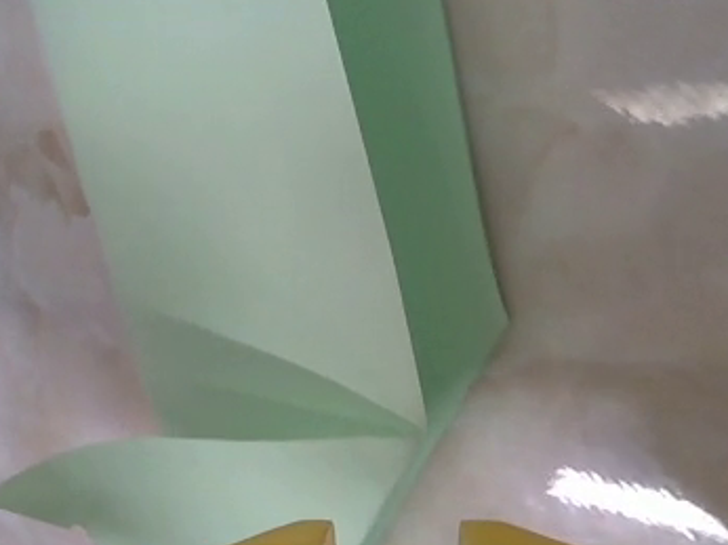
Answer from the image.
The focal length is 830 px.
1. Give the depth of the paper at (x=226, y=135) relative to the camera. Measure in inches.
5.4
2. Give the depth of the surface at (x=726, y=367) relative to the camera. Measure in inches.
3.6
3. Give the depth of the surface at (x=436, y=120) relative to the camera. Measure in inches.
4.3
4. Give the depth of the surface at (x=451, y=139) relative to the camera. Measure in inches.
4.3
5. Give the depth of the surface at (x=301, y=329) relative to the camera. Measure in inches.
5.3
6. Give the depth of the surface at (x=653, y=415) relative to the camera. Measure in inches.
3.9
